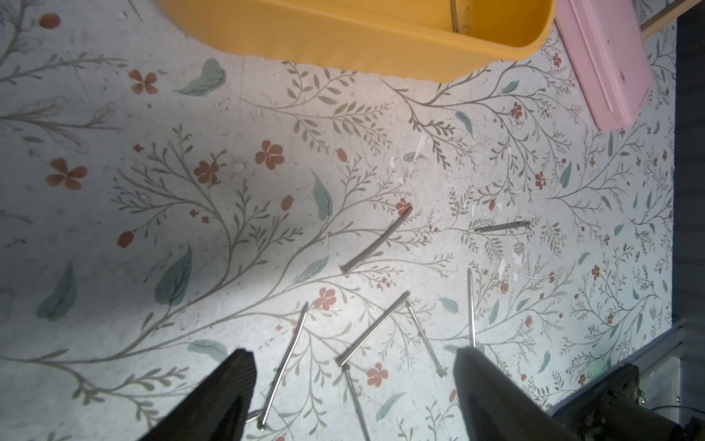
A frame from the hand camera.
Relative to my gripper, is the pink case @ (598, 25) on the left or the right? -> Going by the photo, right.
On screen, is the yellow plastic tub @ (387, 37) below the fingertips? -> No.
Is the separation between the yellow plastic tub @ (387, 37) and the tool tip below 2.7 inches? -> no
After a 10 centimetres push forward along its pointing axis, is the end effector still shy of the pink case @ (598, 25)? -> yes
